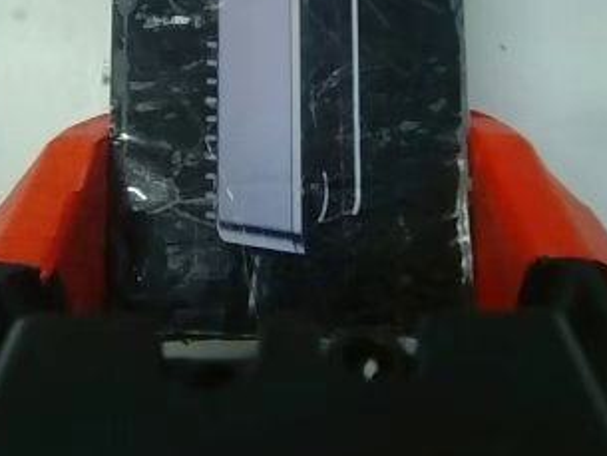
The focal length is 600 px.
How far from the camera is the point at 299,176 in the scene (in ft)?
0.32

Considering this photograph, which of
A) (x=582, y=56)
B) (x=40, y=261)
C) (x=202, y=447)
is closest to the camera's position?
(x=202, y=447)

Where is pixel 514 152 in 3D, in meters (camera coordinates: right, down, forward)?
(0.036, -0.013, 0.102)

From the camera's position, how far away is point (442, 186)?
98mm

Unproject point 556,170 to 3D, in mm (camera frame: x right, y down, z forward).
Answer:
(54, -12, 128)

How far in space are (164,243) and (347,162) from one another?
0.108ft

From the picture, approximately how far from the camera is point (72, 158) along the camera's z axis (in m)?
0.10

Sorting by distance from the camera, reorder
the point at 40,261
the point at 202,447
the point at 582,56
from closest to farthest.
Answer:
1. the point at 202,447
2. the point at 40,261
3. the point at 582,56

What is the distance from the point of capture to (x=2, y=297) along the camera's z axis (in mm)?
78

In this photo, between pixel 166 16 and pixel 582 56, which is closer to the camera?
pixel 166 16

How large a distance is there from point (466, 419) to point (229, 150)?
0.196ft

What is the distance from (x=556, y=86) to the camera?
0.435 ft

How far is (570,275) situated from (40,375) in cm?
6.6

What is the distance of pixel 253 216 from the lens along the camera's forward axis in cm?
9.7

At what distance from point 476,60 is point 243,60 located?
0.06 m

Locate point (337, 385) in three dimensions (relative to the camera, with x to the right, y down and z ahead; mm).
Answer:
(3, 14, 55)

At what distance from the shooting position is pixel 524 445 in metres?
0.05

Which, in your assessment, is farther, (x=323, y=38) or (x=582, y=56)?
(x=582, y=56)

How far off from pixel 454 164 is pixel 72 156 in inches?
2.47

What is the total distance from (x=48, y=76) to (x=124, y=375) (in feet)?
0.28

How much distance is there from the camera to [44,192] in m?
0.09

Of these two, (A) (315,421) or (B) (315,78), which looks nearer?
(A) (315,421)

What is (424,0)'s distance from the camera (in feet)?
0.32
